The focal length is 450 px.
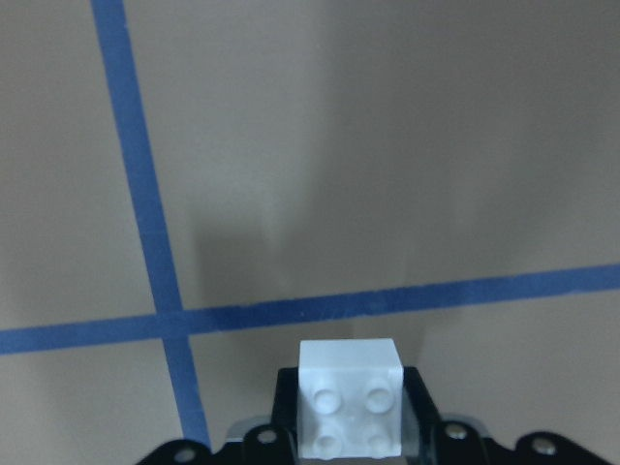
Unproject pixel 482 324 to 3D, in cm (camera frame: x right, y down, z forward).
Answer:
(6.5, 3.4, 17.1)

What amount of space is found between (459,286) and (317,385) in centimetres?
6.5

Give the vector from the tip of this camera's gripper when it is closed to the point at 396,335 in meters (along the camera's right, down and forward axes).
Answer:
(0.020, -0.019, 0.012)

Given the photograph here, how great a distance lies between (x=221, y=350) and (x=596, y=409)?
15.3 centimetres

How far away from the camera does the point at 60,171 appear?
0.157 meters

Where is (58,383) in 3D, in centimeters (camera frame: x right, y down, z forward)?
(-9.8, 5.7, 17.3)

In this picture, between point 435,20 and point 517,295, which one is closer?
point 435,20

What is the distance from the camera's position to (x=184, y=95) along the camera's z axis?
0.504ft

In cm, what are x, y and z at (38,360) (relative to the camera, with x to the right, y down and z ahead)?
(-10.4, 4.8, 17.0)

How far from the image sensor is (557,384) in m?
0.178

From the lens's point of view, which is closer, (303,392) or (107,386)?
(303,392)

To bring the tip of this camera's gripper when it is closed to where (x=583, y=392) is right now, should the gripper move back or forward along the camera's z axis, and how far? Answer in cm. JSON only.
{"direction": "forward", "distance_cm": 1.9}

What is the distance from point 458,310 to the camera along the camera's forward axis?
0.556 ft

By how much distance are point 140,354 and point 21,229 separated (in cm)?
6.2

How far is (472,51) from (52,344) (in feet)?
0.602

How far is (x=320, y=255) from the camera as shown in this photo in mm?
165

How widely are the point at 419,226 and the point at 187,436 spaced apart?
126 mm

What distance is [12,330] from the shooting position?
0.167m

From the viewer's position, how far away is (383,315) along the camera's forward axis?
170mm

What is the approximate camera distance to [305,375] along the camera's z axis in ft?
0.467

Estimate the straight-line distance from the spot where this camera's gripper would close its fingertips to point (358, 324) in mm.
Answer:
26

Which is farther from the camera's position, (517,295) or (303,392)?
(517,295)

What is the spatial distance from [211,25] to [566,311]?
164 millimetres

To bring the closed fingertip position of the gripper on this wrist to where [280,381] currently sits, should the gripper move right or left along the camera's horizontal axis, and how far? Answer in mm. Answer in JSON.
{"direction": "left", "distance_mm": 23}

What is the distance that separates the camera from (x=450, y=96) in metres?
0.153
